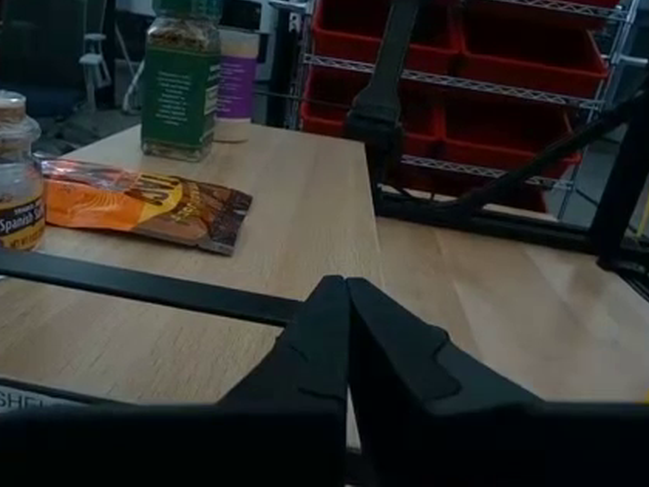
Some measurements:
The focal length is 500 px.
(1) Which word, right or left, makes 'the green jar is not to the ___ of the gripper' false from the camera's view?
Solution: Left.
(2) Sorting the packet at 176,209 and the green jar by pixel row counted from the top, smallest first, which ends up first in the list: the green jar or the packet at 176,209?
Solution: The green jar.
